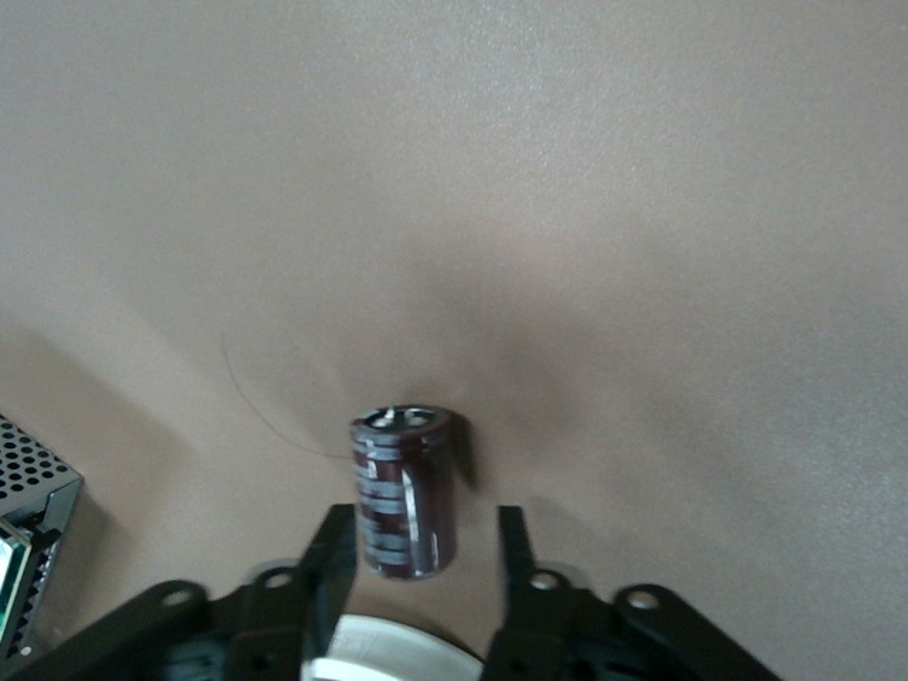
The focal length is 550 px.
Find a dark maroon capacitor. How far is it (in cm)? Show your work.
Pixel: (405, 490)
Endpoints: (357, 492), (452, 491)
Apparent span = sqrt((452 - 357)**2 + (492 - 491)**2) = 95 px
True span ~ 2.6 cm
Depth = focal length * true span / apparent span = 550 * 2.6 / 95 = 15.1 cm
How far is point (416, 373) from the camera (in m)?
0.172
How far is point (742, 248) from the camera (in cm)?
14.1
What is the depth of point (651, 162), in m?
0.142
